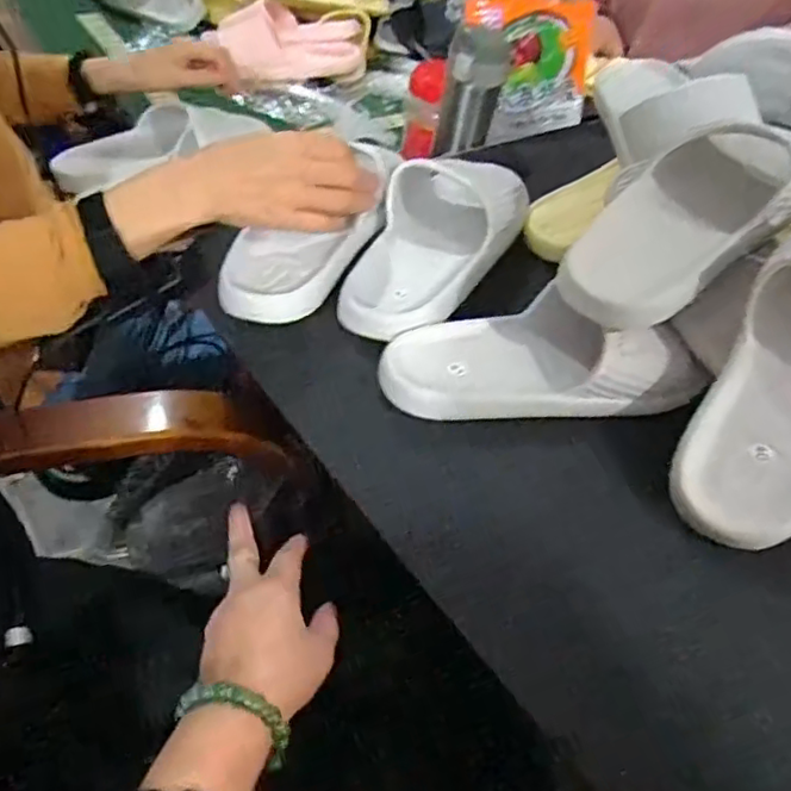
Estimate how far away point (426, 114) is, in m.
0.86
